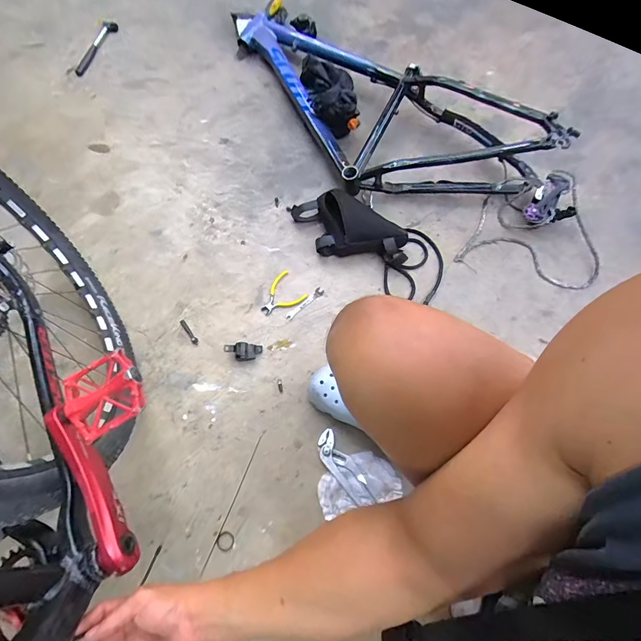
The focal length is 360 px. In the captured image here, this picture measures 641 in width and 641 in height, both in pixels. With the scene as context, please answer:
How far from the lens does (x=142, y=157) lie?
1.094m

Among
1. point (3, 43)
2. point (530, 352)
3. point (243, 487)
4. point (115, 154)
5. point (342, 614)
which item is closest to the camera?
point (342, 614)

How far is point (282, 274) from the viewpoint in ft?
2.981

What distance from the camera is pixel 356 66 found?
109.0cm

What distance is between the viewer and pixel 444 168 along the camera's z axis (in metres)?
0.893

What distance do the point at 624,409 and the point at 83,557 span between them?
563 mm

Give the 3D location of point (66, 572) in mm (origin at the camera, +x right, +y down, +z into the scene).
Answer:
(-294, 292, 420)

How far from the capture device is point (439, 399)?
10.81 inches

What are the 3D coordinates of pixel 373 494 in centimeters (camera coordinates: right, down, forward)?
(10.7, 34.9, 72.2)

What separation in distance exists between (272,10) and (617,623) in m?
1.633

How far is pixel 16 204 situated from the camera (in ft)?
2.514

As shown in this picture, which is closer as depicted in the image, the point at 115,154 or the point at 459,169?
the point at 459,169

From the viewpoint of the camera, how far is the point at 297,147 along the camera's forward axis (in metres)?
1.048

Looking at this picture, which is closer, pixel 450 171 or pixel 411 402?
pixel 411 402

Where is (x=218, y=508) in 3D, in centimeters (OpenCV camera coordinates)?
(-20.6, 38.2, 73.3)

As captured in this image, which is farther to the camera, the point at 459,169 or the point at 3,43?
the point at 3,43

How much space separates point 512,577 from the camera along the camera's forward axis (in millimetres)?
270

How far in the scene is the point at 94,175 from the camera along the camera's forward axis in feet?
3.534

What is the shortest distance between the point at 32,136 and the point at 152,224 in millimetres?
582

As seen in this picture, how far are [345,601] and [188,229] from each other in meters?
0.897

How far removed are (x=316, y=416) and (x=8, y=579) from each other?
51.9cm

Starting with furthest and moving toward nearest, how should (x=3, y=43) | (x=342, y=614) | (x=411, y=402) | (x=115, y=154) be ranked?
(x=3, y=43)
(x=115, y=154)
(x=342, y=614)
(x=411, y=402)

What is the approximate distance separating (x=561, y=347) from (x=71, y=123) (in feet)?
4.855
